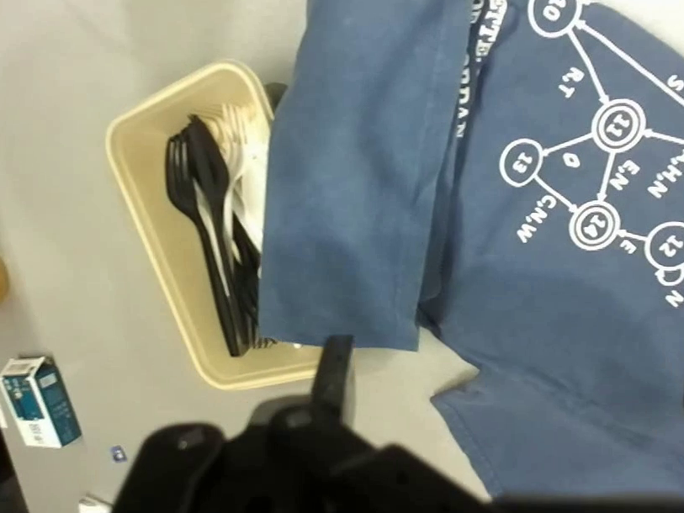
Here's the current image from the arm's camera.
Q1. Estimate how far from the lens the spot at pixel x=368, y=127 is.
A1. 384 mm

Q2. how much deeper in the frame is the spot at pixel x=88, y=50 than the spot at pixel x=571, y=436
A2. 141 mm

Q3. Range to the cream rectangular cutlery tub at x=143, y=200?
A3. 502 mm

